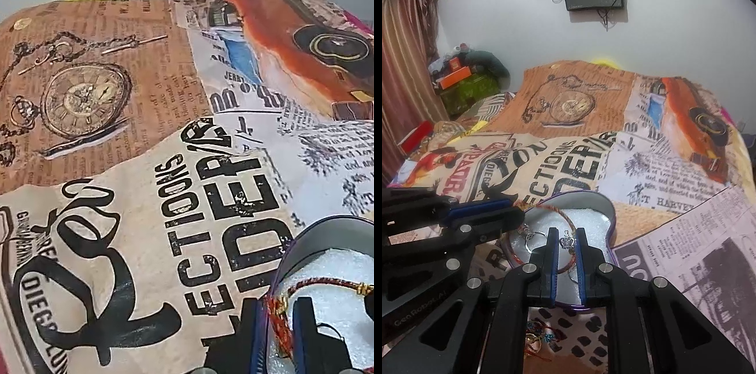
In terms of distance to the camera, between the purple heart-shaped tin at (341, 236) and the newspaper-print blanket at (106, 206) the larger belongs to the newspaper-print blanket.
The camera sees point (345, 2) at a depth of one thousand three hundred twenty-six millimetres.
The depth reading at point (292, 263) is one hundred sixty millimetres.
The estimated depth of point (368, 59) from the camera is five hundred thirty-seven millimetres.
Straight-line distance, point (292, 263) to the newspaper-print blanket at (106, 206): one hundred fifty-six millimetres.
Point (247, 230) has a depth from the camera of two hundred two millimetres.
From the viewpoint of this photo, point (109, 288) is one hundred eighty-two millimetres away.
